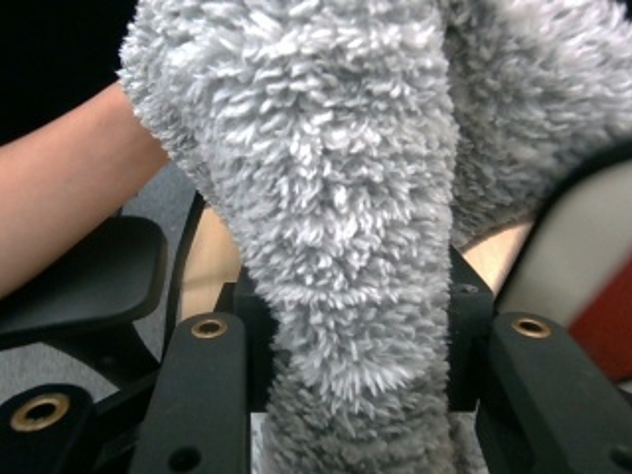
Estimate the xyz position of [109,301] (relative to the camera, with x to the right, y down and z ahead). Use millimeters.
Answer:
(-138, 43, 285)

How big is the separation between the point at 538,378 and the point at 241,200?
0.173 ft

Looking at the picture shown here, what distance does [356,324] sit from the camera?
7.2cm

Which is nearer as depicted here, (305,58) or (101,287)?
(305,58)

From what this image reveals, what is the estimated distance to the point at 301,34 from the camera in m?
0.061

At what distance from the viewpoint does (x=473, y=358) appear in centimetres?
7.9

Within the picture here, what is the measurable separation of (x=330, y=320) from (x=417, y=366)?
0.017 m

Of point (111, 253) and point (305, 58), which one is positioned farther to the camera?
point (111, 253)

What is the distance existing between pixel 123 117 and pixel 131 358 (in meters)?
0.253

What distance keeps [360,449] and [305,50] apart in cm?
6.6

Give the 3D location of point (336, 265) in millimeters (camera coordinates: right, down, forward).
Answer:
(3, 5, 70)

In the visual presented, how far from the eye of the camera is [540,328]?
74 millimetres

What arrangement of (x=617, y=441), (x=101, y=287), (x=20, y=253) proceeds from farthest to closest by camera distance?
(x=101, y=287) > (x=20, y=253) > (x=617, y=441)

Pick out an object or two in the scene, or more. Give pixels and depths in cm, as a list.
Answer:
- grey fluffy cloth [336,198]: 6.8 cm

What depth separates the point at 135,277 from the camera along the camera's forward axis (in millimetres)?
293

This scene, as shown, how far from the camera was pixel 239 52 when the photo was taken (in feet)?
0.207

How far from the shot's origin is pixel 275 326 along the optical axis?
7.7 cm

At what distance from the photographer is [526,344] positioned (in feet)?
0.228
